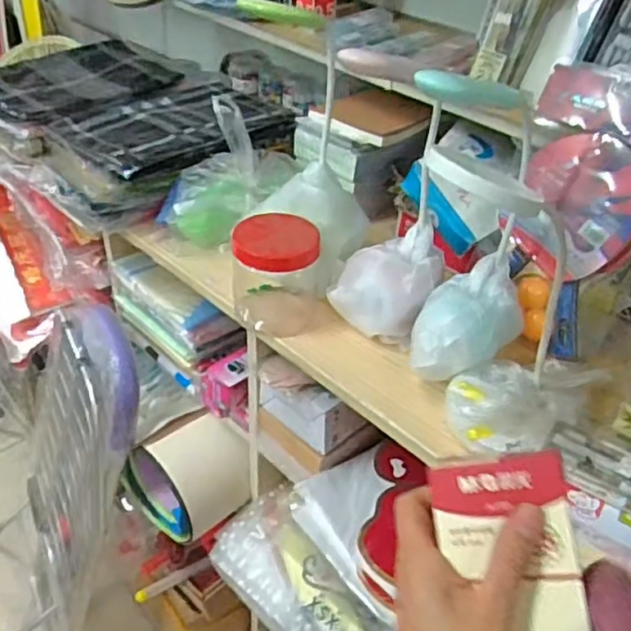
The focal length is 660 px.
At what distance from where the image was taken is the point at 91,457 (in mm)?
1031

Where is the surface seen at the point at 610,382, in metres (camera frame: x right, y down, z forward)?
(0.328, 0.074, 0.732)

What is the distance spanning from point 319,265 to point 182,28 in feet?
3.657

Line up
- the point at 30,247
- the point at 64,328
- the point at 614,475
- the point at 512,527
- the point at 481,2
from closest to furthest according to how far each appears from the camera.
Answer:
the point at 512,527 < the point at 614,475 < the point at 481,2 < the point at 64,328 < the point at 30,247

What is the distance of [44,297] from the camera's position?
122.7 centimetres

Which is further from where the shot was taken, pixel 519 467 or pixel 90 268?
pixel 90 268

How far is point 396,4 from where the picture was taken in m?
1.110

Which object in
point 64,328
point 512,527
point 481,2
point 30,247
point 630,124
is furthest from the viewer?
point 30,247

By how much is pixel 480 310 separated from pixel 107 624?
3.732 feet

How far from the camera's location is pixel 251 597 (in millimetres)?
979

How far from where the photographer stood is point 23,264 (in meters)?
1.257

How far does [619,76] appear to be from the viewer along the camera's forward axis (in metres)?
0.792

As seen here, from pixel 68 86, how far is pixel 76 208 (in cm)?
34.1

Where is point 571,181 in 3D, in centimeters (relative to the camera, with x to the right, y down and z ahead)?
(29.4, -15.4, 75.5)

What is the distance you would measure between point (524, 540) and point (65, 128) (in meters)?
0.964

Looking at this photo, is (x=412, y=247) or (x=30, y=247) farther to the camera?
(x=30, y=247)

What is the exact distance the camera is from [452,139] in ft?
2.997

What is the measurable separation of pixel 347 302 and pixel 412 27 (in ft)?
1.671

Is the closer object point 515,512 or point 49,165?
point 515,512

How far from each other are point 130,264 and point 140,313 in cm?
9.4

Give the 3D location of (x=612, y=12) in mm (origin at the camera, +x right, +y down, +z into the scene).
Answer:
(363, -370, 803)

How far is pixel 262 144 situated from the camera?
1076 mm

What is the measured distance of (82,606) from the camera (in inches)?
47.35
